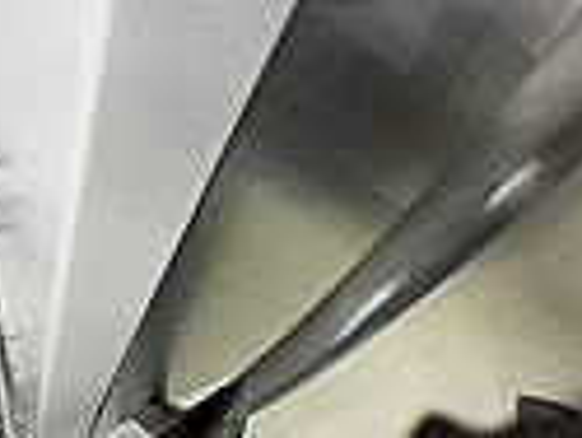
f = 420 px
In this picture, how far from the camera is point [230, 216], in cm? ~15.2 cm
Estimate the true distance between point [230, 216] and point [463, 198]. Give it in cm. ~8.5 cm
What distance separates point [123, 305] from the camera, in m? ~0.179 m
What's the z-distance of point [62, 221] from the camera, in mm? ~136 mm
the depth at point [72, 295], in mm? ~151 mm
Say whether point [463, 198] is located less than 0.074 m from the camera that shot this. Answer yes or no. no
